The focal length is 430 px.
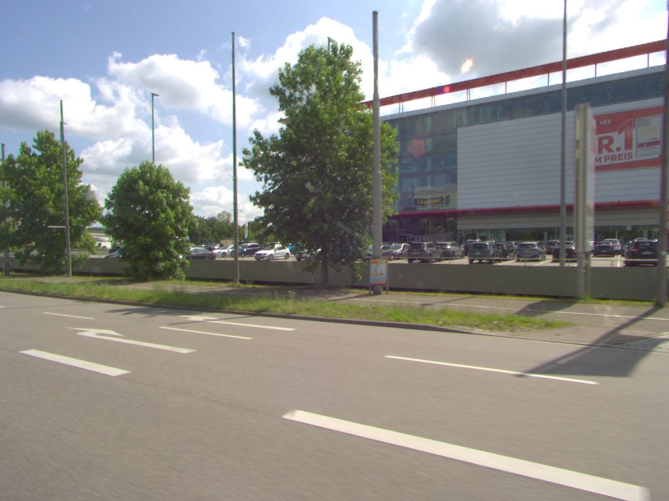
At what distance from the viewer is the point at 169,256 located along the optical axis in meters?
25.6

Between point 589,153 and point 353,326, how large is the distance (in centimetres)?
860

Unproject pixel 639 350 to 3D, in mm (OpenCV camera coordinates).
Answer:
(5311, 1679, 7180)

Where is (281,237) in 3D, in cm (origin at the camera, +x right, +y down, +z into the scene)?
(-209, -50, 1744)

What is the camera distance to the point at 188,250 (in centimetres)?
2633

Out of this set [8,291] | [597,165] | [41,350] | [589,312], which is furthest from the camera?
[597,165]

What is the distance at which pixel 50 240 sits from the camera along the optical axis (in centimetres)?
3277

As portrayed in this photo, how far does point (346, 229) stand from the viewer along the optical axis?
1736cm

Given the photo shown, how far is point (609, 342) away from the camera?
7784 mm

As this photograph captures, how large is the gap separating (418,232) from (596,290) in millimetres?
59732

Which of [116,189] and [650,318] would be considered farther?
[116,189]

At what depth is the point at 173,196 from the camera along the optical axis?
25.7 m

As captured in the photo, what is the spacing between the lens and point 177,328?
10242mm

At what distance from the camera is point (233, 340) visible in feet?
28.1

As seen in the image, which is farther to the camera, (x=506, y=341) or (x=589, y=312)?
(x=589, y=312)

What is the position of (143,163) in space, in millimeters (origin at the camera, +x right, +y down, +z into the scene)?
(-11134, -4916, 25863)

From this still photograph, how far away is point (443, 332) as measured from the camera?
9163 mm

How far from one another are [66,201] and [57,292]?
1776 centimetres

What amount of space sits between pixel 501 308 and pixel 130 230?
21.1 metres

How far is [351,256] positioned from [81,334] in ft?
38.5

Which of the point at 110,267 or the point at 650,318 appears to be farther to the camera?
the point at 110,267

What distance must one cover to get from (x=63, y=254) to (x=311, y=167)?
25.7 m

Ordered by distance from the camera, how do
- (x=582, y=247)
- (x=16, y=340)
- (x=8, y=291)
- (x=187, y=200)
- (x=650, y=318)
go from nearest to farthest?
(x=16, y=340) < (x=650, y=318) < (x=582, y=247) < (x=8, y=291) < (x=187, y=200)
